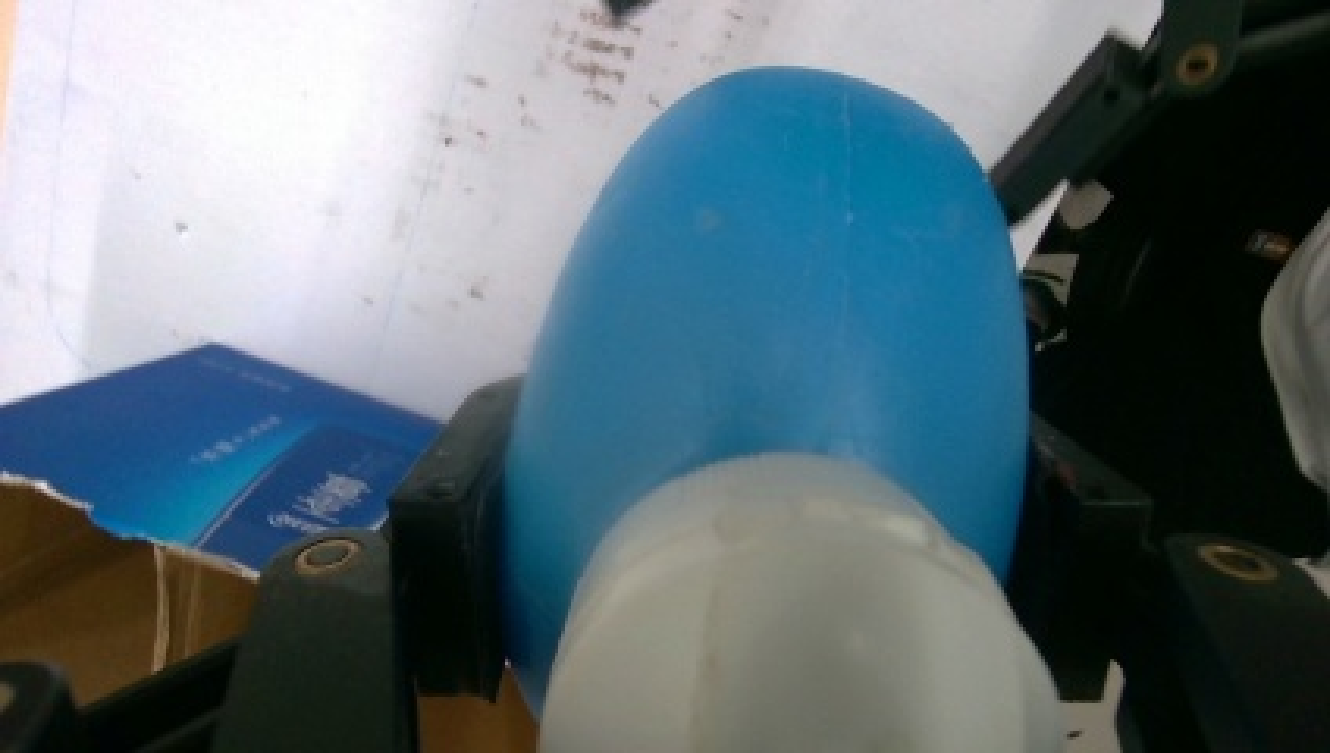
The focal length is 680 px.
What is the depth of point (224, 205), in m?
0.35
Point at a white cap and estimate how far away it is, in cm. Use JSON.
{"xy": [792, 622], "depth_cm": 5.0}
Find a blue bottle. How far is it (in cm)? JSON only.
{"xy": [782, 318], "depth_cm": 7.1}
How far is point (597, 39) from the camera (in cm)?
32.2
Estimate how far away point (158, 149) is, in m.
0.34
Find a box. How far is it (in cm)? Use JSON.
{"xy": [202, 456], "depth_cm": 26.9}
